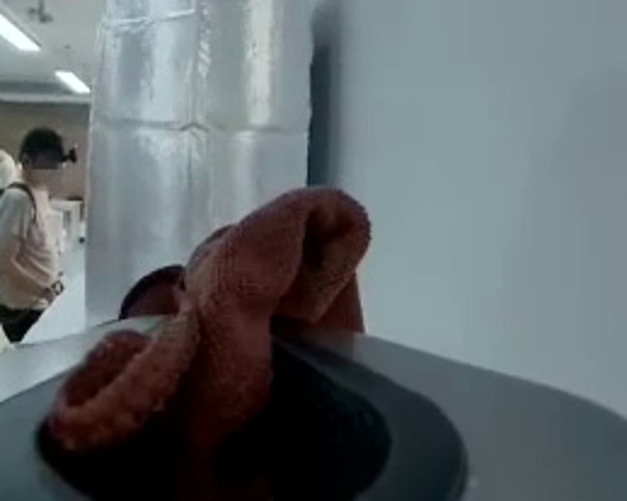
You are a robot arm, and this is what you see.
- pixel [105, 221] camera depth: 511 mm.
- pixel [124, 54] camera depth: 459 mm.
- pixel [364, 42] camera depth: 517 mm.
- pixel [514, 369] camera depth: 332 mm.
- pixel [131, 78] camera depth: 471 mm.
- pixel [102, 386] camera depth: 72 mm.
